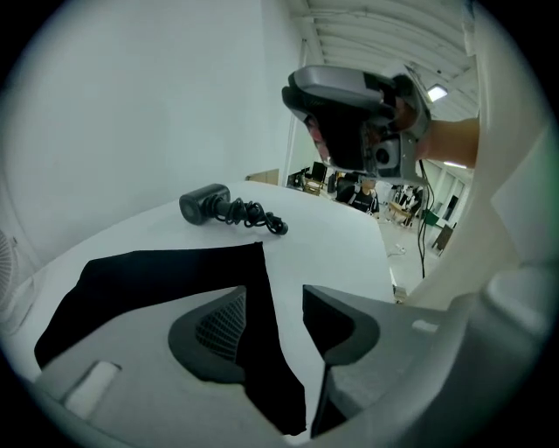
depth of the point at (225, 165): 68 centimeters
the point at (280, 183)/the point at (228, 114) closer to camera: the point at (228, 114)
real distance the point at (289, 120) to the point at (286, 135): 18 centimeters
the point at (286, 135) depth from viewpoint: 124 centimeters
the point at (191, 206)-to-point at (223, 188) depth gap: 7 centimeters
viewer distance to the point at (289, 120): 119 centimeters
